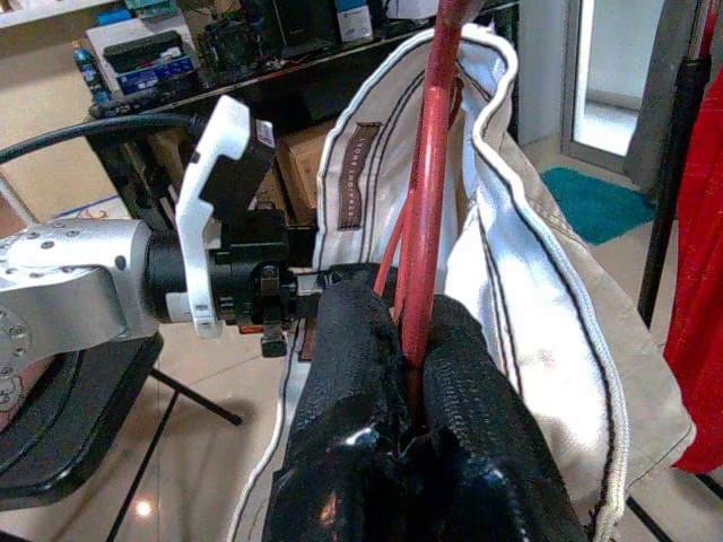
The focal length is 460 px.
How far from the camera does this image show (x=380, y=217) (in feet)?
0.72

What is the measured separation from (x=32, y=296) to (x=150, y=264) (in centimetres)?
5.1

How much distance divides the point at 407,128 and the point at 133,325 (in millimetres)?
169

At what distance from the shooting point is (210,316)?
227 mm

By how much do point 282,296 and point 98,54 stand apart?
1489mm

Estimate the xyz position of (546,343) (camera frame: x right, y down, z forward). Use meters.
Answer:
(0.047, 0.020, 0.117)

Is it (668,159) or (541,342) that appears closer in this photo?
(541,342)

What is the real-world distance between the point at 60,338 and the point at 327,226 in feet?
0.46

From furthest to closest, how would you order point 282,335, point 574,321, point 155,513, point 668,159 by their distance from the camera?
point 155,513
point 668,159
point 282,335
point 574,321

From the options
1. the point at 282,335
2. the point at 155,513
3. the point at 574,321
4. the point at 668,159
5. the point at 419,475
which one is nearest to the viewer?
the point at 419,475

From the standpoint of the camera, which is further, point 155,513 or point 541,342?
point 155,513

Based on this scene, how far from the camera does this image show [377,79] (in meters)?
0.17

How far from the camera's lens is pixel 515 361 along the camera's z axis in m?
0.12

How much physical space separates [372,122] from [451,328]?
0.442 ft

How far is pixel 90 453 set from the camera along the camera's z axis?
0.80 metres

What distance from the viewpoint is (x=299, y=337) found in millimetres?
251

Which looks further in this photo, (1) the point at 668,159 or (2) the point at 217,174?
(1) the point at 668,159

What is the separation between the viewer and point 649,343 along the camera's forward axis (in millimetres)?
143

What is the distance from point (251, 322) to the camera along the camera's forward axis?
23.4cm

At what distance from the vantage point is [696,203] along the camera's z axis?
0.57 metres

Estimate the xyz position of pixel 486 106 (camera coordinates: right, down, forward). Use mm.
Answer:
(34, -44, 127)

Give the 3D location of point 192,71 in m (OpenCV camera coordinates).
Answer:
(-0.513, -0.585, 1.378)

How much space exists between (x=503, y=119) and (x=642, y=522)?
0.95 meters
